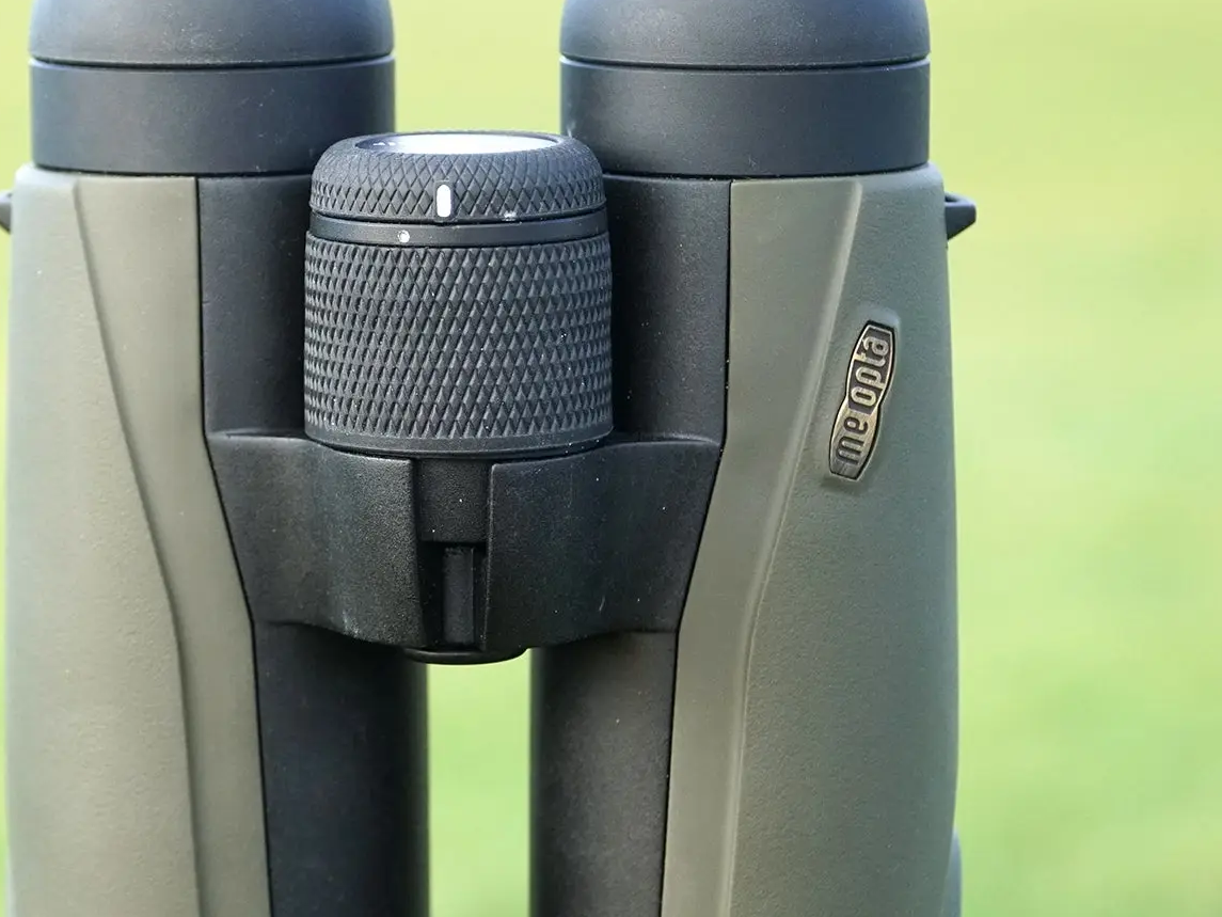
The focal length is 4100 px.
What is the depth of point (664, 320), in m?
0.483
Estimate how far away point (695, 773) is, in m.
0.489
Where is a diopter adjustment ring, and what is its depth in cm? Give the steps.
Position in the image: (458, 178)
Opposite edges: (315, 178), (599, 176)
Apparent span = sqrt((599 - 315)**2 + (178 - 176)**2) = 284 px
Actual span ~ 3.3 cm
Distance from the camera = focal length * actual span / apparent span = 4100 * 3.3 / 284 = 47.6 cm
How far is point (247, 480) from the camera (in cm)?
48.8
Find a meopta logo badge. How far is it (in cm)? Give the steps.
Position in the image: (861, 400)
Opposite edges: (843, 477), (882, 325)
Apparent span = sqrt((882 - 843)**2 + (477 - 325)**2) = 157 px
Actual span ~ 1.8 cm
Distance from the camera = focal length * actual span / apparent span = 4100 * 1.8 / 157 = 47.0 cm
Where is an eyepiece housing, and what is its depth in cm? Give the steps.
Position in the image: (207, 56)
Opposite edges: (32, 74), (386, 42)
Apparent span = sqrt((386 - 32)**2 + (74 - 42)**2) = 355 px
Actual span ~ 4.2 cm
Distance from the camera = focal length * actual span / apparent span = 4100 * 4.2 / 355 = 48.5 cm
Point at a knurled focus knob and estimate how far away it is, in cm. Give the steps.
Position in the image: (458, 296)
Opposite edges: (451, 455), (462, 133)
Apparent span = sqrt((462 - 451)**2 + (455 - 133)**2) = 322 px
Actual span ~ 3.7 cm
Distance from the camera = focal length * actual span / apparent span = 4100 * 3.7 / 322 = 47.1 cm
